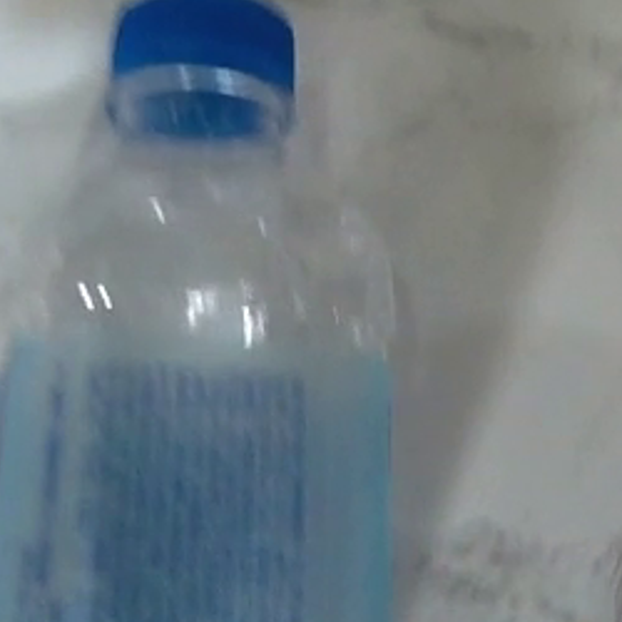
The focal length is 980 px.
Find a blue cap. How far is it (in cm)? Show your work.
Location: (225, 28)
Edges: (117, 25), (291, 41)
Apparent size = √((291 − 117)² + (41 − 25)²) = 175 px
Real size ≈ 2.9 cm
Depth = focal length × real size ÷ apparent size = 980 × 2.9 ÷ 175 = 16.2 cm
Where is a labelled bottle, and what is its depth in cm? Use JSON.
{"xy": [175, 620], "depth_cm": 13.1}
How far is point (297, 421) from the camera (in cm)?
15.2
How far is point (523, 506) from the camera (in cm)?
20.2
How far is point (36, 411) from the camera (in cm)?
13.8
